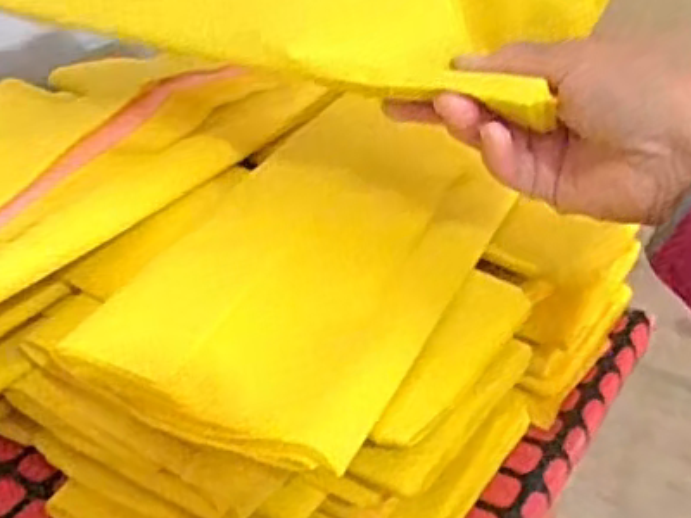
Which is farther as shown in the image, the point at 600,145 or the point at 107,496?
the point at 107,496

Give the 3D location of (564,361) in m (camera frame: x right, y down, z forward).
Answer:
(0.116, 0.054, 0.509)

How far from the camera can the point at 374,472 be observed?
38.3cm

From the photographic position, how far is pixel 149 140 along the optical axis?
50.4cm

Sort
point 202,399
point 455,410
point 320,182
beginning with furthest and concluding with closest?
point 320,182, point 455,410, point 202,399

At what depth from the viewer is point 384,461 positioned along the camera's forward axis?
38.1 centimetres

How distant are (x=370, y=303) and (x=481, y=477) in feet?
0.339

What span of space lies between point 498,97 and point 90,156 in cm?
21.8

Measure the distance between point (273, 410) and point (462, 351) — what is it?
0.297ft

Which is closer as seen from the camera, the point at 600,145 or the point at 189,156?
the point at 600,145

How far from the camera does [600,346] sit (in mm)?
547

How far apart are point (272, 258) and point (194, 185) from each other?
0.251ft

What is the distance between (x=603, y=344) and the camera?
552 mm

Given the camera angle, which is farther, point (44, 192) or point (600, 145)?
point (44, 192)

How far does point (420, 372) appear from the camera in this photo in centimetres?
40.0

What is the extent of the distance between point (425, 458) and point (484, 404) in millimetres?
46

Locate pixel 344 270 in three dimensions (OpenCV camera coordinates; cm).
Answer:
(0.0, 0.5, 43.8)

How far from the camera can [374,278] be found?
1.424ft

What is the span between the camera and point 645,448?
92.7 centimetres

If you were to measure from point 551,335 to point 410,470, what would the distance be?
0.148 m

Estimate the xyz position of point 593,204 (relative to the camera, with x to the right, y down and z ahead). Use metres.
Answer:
(0.101, -0.022, 0.392)

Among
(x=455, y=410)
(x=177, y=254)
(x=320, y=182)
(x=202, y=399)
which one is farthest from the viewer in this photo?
(x=320, y=182)

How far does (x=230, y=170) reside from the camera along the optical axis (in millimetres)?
506
